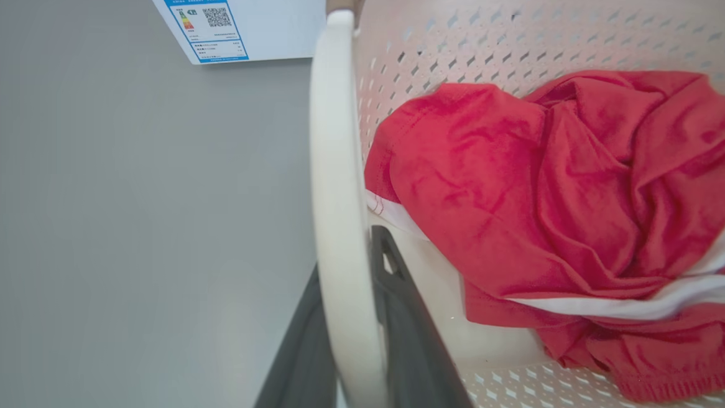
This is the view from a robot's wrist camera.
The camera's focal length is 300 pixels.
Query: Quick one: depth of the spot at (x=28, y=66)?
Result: 40.0 cm
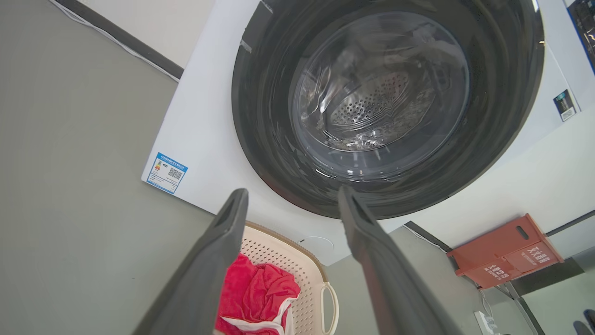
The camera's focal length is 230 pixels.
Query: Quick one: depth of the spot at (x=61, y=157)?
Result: 46.9 cm
